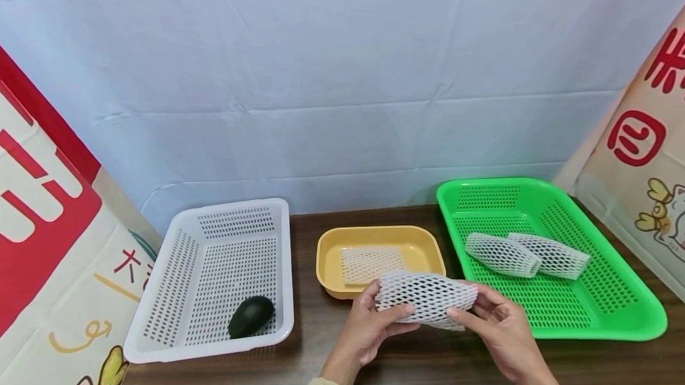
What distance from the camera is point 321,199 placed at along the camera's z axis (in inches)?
29.76

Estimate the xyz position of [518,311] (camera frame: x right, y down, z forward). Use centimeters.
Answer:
(22.3, 16.8, 40.1)

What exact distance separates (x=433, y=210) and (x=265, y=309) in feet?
1.584

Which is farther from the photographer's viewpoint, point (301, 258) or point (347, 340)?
point (301, 258)

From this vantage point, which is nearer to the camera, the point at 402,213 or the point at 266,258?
the point at 266,258

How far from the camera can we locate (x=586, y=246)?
23.66 inches

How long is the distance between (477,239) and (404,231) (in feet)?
0.488

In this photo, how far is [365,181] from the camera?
0.720 meters

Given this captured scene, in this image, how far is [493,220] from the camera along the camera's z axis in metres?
0.743

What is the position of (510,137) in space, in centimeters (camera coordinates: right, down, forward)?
(35.5, -13.0, 65.1)

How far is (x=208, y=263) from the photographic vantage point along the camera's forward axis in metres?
0.697

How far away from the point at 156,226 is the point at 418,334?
0.626 m

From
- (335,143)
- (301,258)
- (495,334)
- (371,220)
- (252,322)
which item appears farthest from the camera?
(371,220)

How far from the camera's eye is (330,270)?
650mm

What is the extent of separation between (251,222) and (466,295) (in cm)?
50.4

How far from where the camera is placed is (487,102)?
57.3 cm

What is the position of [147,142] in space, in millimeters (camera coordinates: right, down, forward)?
(-411, -116, 598)

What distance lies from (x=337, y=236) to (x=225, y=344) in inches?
11.95

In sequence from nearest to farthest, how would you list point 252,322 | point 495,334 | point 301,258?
point 495,334 < point 252,322 < point 301,258

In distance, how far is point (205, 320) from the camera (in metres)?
0.594

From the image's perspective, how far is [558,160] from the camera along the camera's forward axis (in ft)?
2.356

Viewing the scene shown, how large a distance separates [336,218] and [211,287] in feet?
1.192

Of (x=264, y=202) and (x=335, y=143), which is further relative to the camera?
(x=264, y=202)
